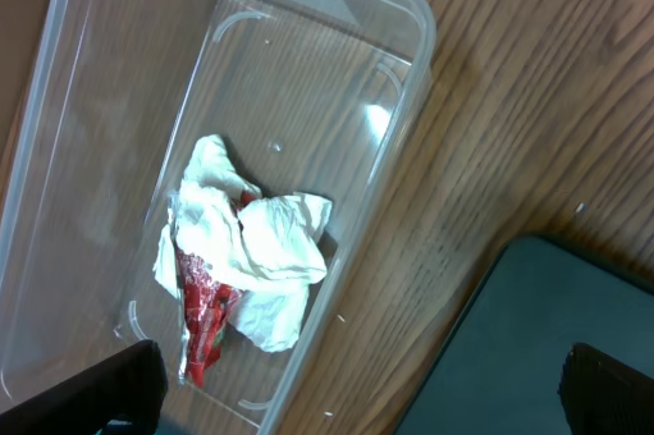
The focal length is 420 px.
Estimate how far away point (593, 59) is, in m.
0.23
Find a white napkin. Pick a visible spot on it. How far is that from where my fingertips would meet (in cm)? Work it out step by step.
Where the fingertips would meet: at (360, 364), depth ≈ 9.5 cm
White napkin: at (264, 259), depth ≈ 26.0 cm
Forward = object depth − fingertip depth = 26.0 − 9.5 = 16.5 cm
Right of the fingertips ≈ -6.0 cm
Down from the fingertips ≈ -0.5 cm
Straight-line distance = √(forward² + right² + down²) = √(16.5² + (-6.0)² + (-0.5)²) = 17.6 cm
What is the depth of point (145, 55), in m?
0.27
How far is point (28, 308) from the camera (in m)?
0.27
